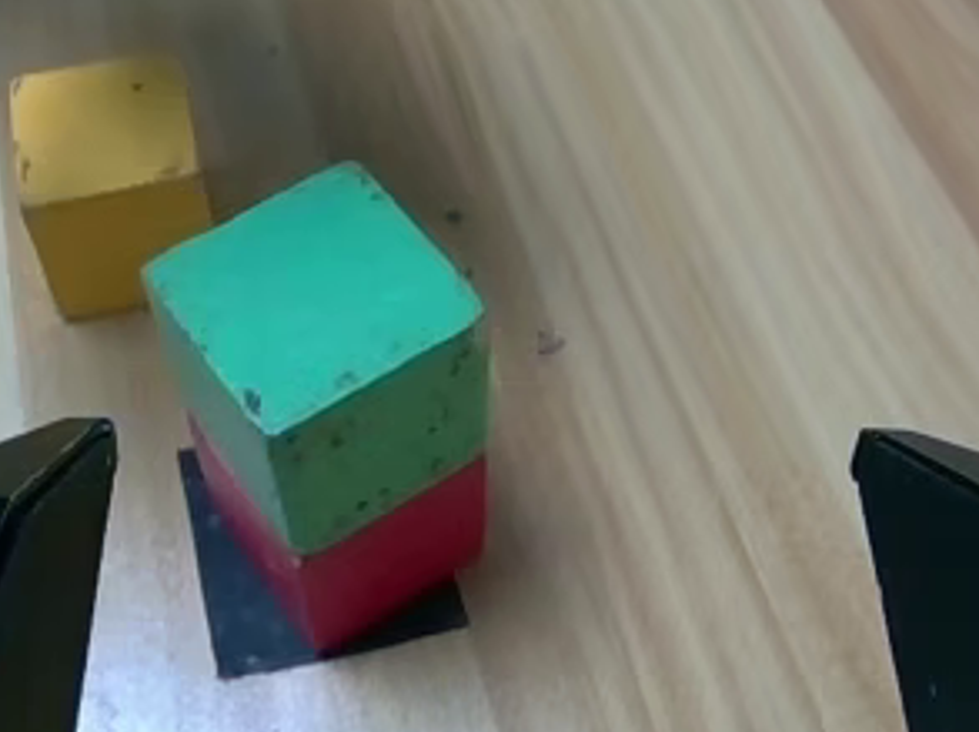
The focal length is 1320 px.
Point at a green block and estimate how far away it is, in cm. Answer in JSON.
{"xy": [322, 332], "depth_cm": 20.2}
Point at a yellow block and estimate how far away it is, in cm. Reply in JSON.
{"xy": [108, 172], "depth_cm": 28.0}
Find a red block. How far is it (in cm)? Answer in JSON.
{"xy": [382, 566], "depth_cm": 24.0}
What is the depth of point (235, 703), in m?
0.250
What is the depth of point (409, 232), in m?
0.213
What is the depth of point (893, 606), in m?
0.122
